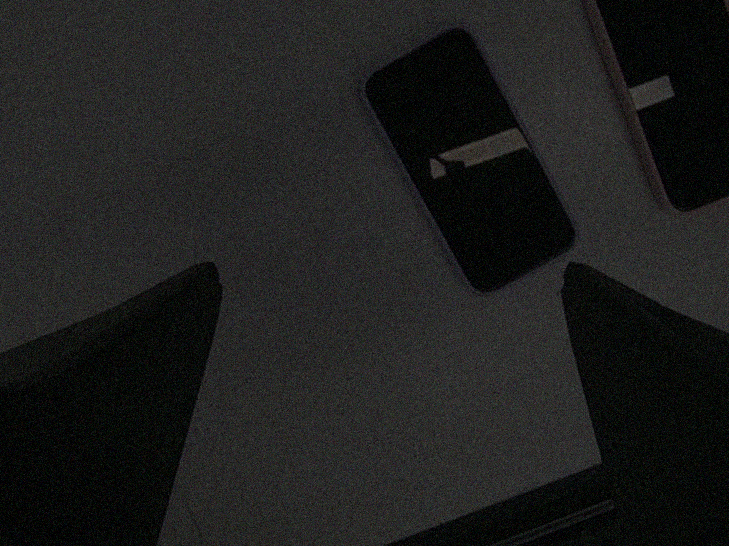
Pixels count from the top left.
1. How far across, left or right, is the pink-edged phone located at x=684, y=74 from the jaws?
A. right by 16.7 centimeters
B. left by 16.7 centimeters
A
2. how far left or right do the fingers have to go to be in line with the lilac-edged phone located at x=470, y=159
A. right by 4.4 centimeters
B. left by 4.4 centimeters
A
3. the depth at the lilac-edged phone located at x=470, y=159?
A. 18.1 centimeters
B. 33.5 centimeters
B
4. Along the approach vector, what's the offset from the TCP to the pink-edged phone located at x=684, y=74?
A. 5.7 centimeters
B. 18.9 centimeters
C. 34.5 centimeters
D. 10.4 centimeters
B
